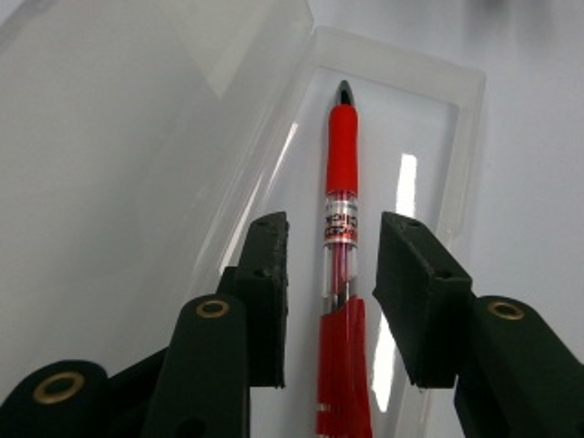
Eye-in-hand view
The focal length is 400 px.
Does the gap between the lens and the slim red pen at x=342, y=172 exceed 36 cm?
no
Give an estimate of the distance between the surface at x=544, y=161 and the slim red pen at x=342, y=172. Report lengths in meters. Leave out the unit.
0.089
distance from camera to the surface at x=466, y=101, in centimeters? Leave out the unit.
17.4
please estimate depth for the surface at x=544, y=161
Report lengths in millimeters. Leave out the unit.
162
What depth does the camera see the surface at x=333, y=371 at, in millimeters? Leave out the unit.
119
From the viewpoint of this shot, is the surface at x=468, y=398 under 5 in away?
yes
